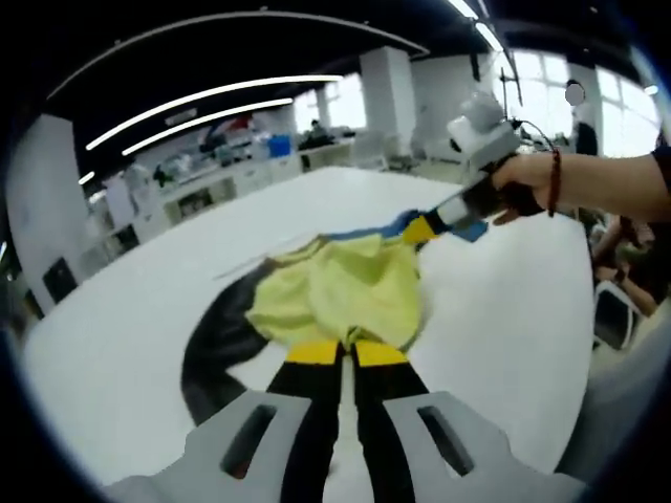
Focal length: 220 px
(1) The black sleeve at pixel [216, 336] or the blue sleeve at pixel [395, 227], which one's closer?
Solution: The black sleeve
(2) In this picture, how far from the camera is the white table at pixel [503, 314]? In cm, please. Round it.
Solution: About 22cm
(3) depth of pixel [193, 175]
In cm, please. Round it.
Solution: About 419cm
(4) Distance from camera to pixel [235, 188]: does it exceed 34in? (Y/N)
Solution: Y
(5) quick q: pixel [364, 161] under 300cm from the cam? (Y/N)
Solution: Y
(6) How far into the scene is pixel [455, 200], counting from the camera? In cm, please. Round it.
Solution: About 20cm
